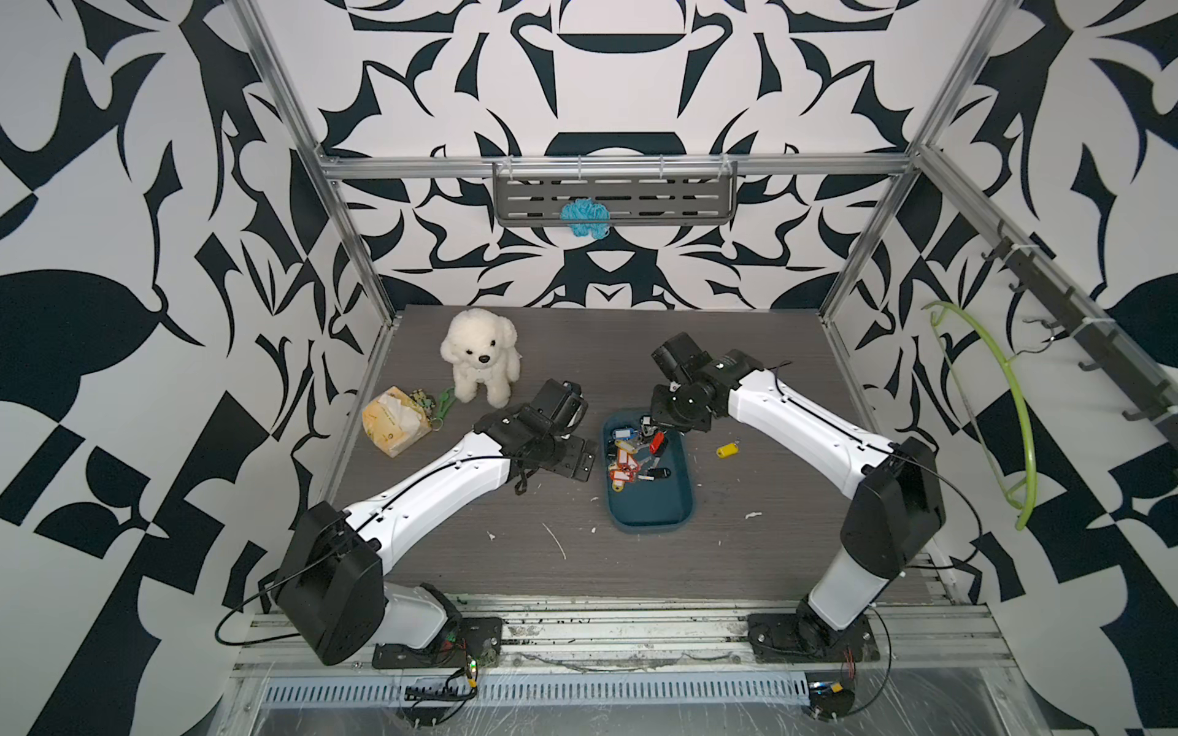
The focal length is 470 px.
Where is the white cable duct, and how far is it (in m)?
(727, 687), 0.721 m
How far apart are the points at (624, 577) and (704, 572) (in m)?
0.143
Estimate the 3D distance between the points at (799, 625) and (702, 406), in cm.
36.6
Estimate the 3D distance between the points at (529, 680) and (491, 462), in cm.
41.7
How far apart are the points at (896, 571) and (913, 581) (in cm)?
49.3
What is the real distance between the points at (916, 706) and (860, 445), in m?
0.528
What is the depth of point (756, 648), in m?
0.743
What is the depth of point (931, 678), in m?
0.730
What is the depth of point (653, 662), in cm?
73.9
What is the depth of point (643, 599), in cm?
80.5
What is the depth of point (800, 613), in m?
0.691
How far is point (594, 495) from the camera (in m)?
0.913
